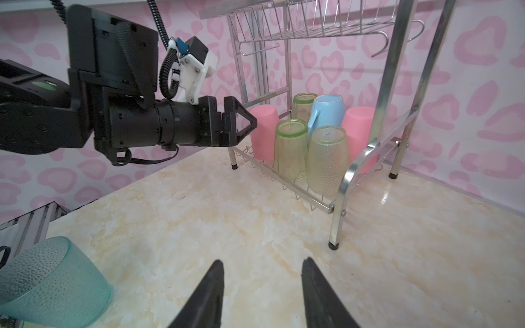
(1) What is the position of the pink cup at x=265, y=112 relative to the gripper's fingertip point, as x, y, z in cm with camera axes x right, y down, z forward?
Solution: (1.0, -15.5, 29.7)
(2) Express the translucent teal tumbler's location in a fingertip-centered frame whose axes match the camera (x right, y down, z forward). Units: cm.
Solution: (-24.2, 8.8, 12.2)
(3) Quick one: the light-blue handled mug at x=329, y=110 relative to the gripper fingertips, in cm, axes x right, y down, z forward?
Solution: (14.3, -15.8, 28.9)
